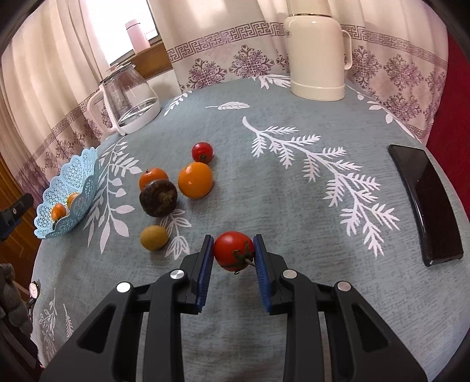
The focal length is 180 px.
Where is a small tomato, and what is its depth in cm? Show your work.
Position in the image: (202, 152)
Endpoints: (191, 152), (213, 152)
Size in the image = 213 - 191 = 22 px
Physical size ≈ 3.0 cm
Distance = focal length · physical size / size in the image = 180 · 3.0 / 22 = 24.5 cm
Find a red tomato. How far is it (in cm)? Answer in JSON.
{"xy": [233, 250], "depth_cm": 10.8}
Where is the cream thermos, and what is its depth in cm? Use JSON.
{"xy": [316, 53], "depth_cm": 23.1}
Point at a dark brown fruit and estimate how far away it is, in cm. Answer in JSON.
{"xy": [158, 197], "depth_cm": 17.8}
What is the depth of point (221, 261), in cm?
11.0
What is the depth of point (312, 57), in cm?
24.2
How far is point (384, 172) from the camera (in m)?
0.156
